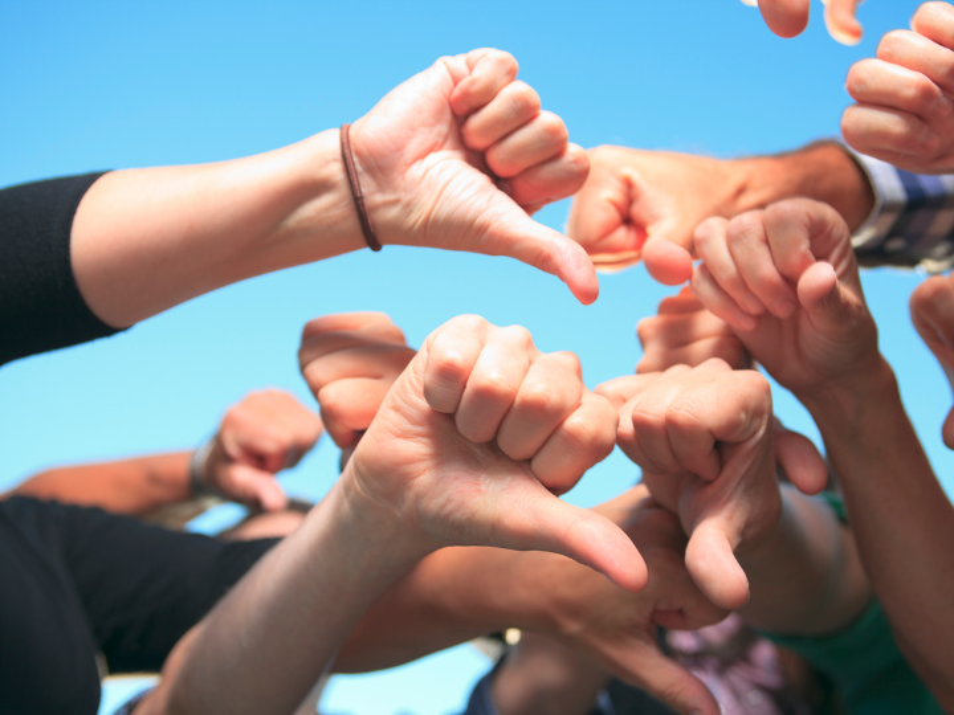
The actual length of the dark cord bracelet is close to 6.3 cm.
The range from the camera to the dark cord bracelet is 45.0 cm.
